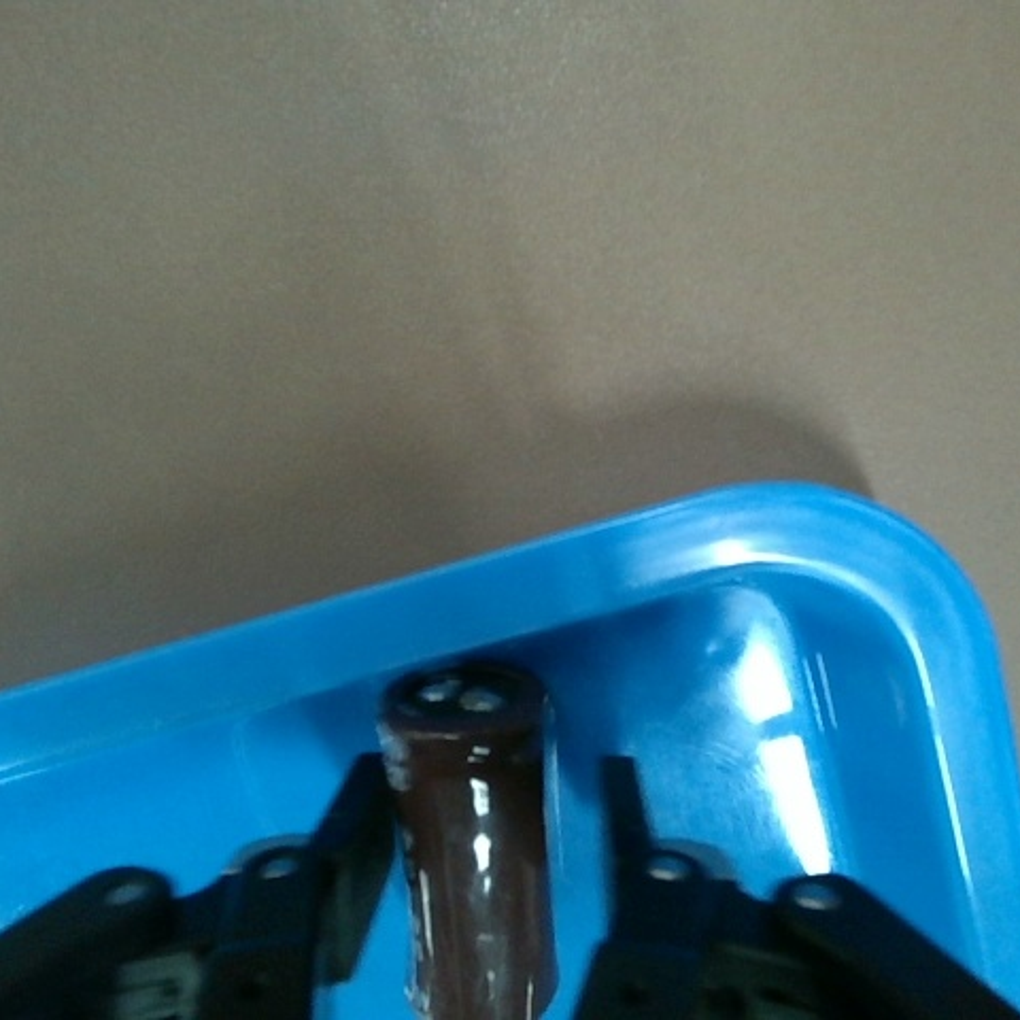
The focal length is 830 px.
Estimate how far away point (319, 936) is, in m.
0.097
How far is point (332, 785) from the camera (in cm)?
16.4
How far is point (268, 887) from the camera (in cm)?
11.2
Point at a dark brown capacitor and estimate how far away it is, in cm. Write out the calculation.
Location: (462, 732)
Edges: (404, 844), (544, 840)
Size in pixels = sqrt((544 - 404)^2 + (844 - 840)^2) = 140 px
Physical size ≈ 2.3 cm
Depth = focal length * physical size / size in pixels = 830 * 2.3 / 140 = 13.6 cm
